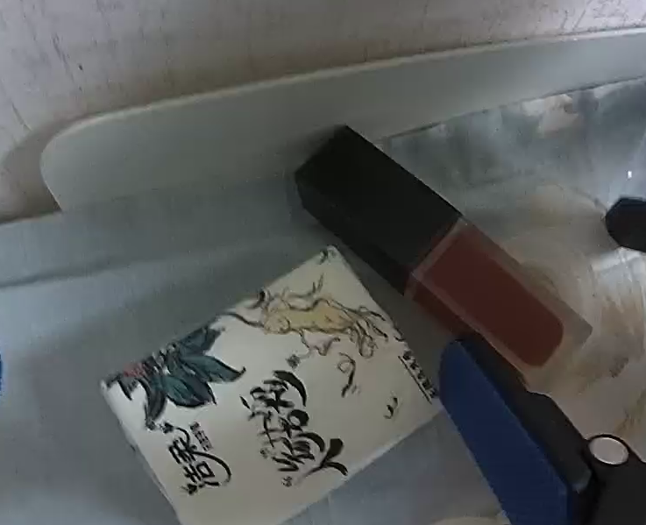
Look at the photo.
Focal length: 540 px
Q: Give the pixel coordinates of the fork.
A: no fork visible
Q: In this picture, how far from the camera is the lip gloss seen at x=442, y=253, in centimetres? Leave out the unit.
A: 14.1
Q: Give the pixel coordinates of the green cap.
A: not in this picture
